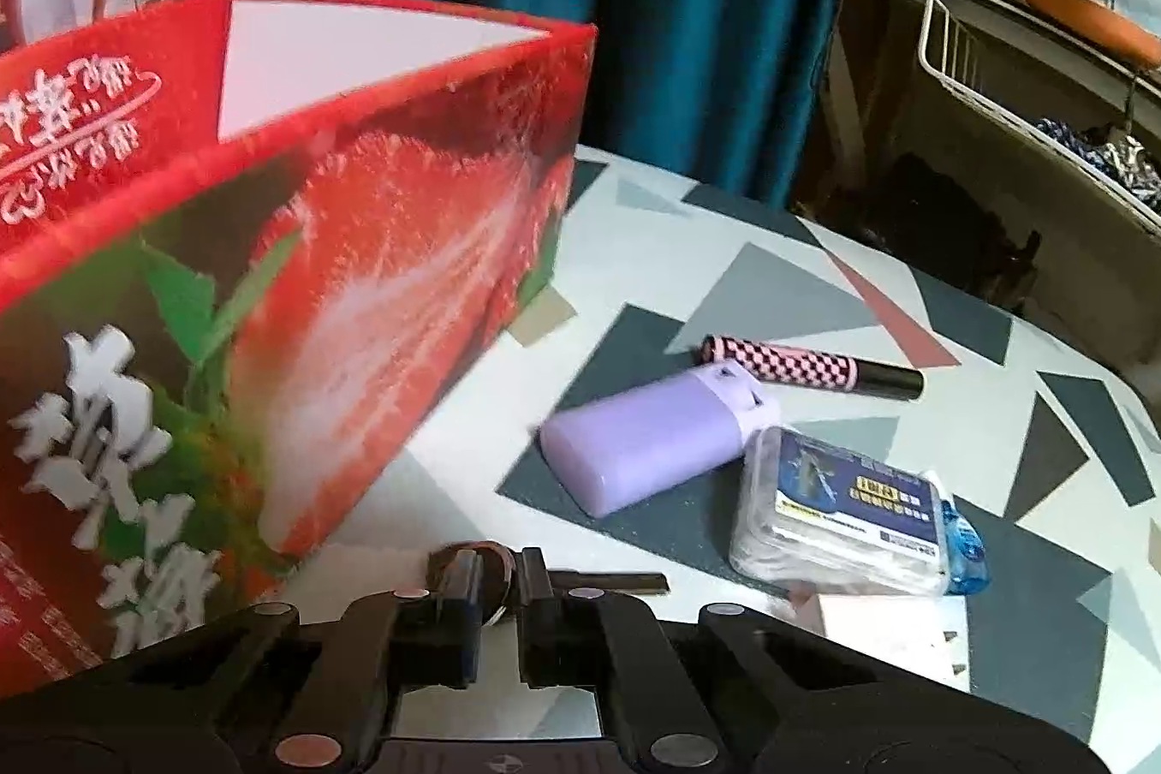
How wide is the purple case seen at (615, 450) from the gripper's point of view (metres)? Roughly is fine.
Maybe 0.04 m.
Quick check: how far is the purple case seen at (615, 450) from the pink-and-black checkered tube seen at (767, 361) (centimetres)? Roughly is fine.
Just about 11 cm.
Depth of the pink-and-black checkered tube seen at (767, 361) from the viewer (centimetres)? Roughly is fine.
Roughly 27 cm.
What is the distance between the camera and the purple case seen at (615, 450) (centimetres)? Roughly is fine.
Roughly 21 cm from the viewpoint.
